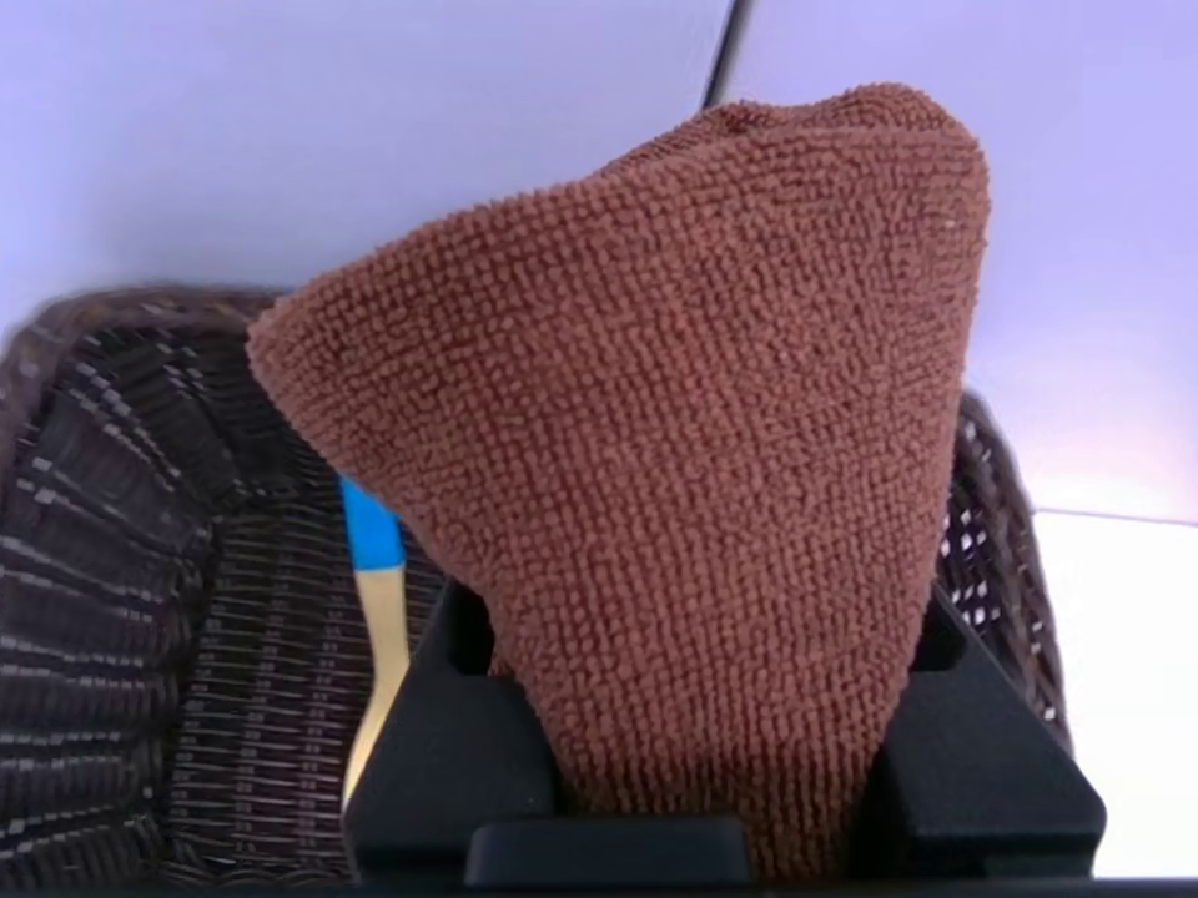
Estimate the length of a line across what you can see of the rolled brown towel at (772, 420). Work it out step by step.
Actual size ~ 5.8 cm
Endpoints: (494, 633), (981, 261)
Size in pixels = sqrt((981 - 494)**2 + (633 - 261)**2) = 613 px
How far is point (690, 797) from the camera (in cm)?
7.3
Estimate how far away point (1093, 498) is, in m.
0.363
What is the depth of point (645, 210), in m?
0.065
